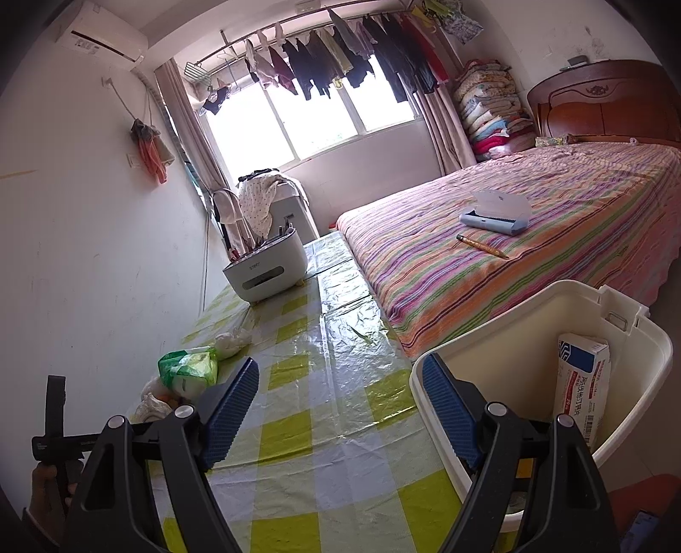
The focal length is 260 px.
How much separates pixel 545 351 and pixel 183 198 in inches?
68.97

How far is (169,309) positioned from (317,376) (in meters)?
0.958

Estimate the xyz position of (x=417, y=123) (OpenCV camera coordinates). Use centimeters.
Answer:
(86.2, -186.6, 243.4)

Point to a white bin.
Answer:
[532,306]

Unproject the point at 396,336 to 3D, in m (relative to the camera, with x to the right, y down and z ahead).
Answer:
(0.064, 0.054, 0.297)

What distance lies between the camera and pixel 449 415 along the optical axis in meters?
0.082

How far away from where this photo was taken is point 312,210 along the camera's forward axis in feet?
8.859

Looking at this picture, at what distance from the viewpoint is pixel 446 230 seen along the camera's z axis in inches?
19.89

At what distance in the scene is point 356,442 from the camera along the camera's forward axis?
0.178 m

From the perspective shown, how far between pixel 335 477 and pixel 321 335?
219mm

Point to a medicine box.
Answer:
(581, 391)

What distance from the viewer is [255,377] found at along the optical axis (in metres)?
0.112

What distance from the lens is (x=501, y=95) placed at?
5.377ft

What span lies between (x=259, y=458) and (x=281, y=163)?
281.0 centimetres

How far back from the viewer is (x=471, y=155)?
2.234 meters

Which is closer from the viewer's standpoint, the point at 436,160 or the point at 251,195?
the point at 251,195

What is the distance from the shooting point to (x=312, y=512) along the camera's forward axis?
0.426 feet

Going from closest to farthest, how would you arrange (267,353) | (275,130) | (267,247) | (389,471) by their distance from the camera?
(389,471) → (267,353) → (267,247) → (275,130)

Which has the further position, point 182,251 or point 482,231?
point 182,251
